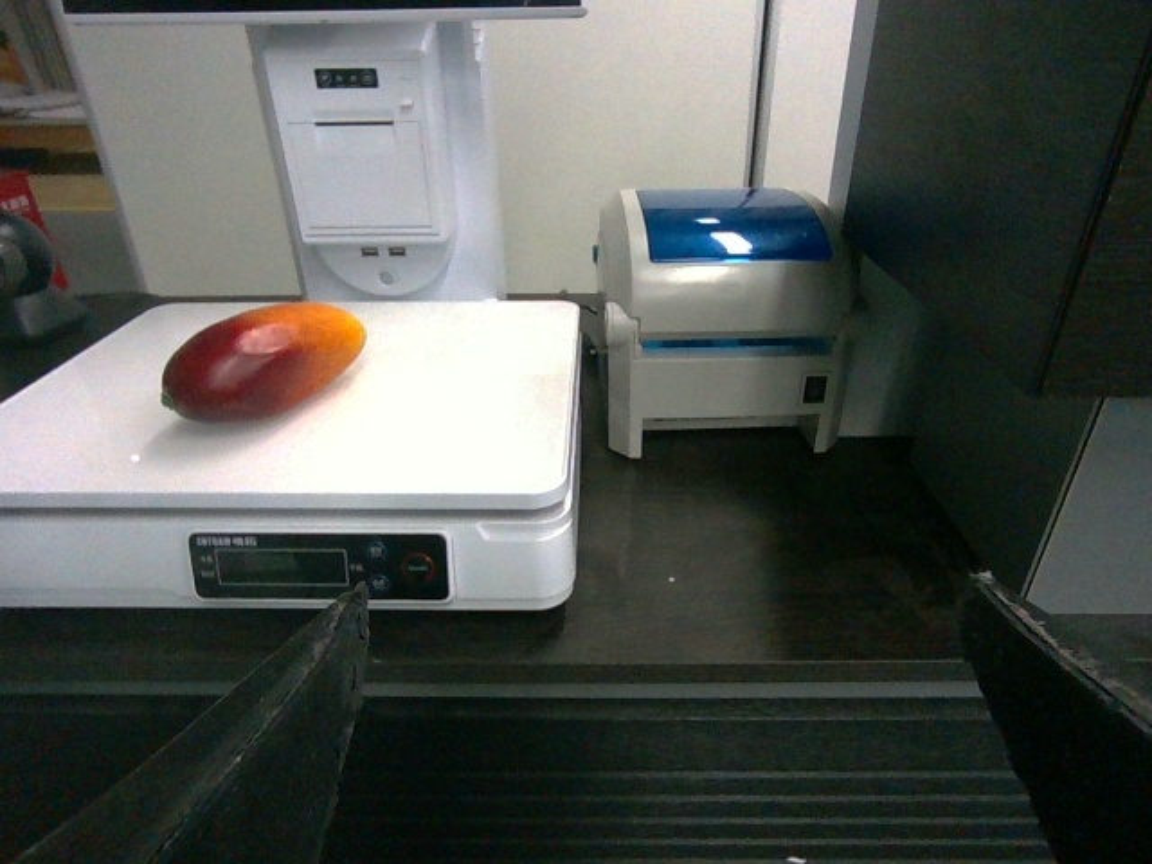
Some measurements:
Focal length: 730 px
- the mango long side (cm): 11
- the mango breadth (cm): 6
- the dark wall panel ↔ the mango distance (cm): 36
